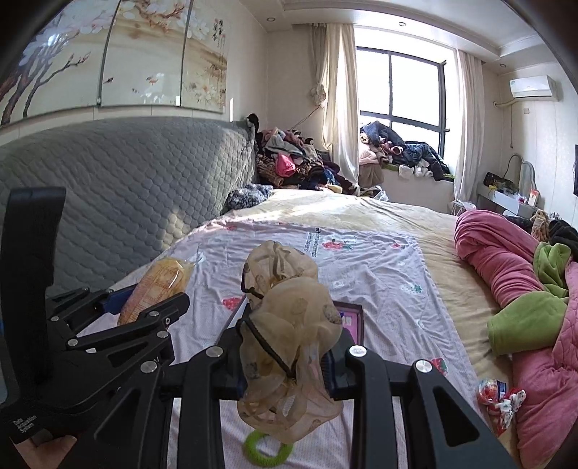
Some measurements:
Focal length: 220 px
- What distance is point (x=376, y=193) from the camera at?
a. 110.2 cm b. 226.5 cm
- b
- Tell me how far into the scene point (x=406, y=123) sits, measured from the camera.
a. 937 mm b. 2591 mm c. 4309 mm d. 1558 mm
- b
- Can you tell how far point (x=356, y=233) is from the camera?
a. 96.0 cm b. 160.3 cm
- a
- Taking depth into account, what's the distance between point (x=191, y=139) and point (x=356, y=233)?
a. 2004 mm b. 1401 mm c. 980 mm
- c
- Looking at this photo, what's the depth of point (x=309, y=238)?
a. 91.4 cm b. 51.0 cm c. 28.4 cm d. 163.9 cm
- a
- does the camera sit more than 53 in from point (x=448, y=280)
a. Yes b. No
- b
